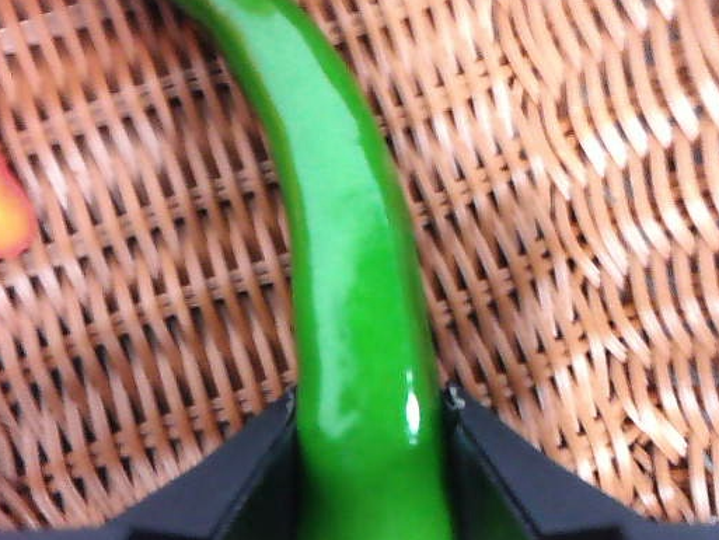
deeper of the spot at pixel (338, 476) and the spot at pixel (10, 58) ... spot at pixel (10, 58)
deeper of the pepper at pixel (344, 261) and the spot at pixel (76, 491) ... spot at pixel (76, 491)
deeper of the spot at pixel (508, 460) and the spot at pixel (582, 174) ... spot at pixel (582, 174)
the spot at pixel (444, 42) camera distance (mm) ... 142
range the spot at pixel (395, 66) to the pepper at pixel (344, 261) (mm) ... 58
distance camera to the spot at pixel (395, 66) (mm) ... 142
